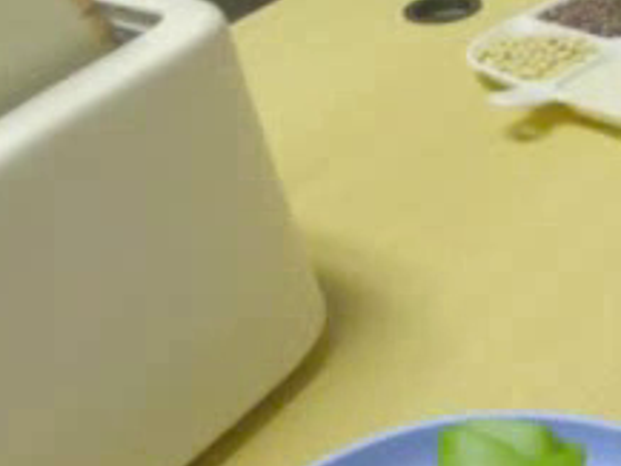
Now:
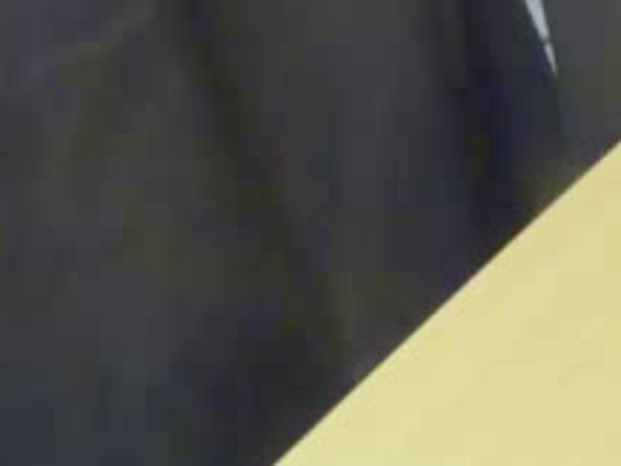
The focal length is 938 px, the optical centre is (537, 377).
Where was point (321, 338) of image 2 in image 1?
hidden
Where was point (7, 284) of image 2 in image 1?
out of view
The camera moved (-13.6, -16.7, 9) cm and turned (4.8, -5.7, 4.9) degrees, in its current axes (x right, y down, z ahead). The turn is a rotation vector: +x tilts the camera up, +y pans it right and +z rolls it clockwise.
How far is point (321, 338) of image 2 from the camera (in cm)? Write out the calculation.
Same point in image 1: hidden, so can't triangulate
Depth: about 73.3 cm
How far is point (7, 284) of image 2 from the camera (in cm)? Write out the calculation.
Same point in image 1: out of view, so can't triangulate
Depth: about 53.2 cm
